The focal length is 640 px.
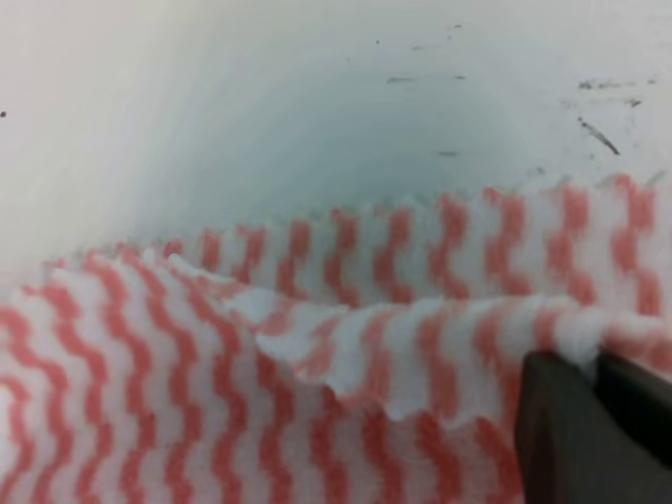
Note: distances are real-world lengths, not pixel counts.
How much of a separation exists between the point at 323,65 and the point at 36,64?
111 mm

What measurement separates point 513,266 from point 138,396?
104 mm

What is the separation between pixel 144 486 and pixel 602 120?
5.96 inches

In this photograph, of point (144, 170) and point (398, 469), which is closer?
point (398, 469)

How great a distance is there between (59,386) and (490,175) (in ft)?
0.433

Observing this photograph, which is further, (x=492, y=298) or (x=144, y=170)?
(x=144, y=170)

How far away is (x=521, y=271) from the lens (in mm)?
150

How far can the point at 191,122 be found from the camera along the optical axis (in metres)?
0.205

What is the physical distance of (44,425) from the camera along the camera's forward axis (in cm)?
17.9

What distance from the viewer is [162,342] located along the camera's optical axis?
0.175 meters

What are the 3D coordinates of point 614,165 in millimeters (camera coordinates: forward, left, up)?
(160, -72, 26)

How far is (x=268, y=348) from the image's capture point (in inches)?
6.38

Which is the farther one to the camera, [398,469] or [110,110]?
[110,110]

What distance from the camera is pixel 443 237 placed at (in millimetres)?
160

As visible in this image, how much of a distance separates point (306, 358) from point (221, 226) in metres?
0.056

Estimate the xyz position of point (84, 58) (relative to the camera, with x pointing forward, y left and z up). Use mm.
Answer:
(226, 84, 75)

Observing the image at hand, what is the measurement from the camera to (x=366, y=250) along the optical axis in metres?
0.170

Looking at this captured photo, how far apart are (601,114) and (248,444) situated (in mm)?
123

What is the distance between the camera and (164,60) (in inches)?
8.46

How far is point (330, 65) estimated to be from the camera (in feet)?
0.637

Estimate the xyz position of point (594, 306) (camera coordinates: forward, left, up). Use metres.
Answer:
(0.143, -0.060, -0.008)
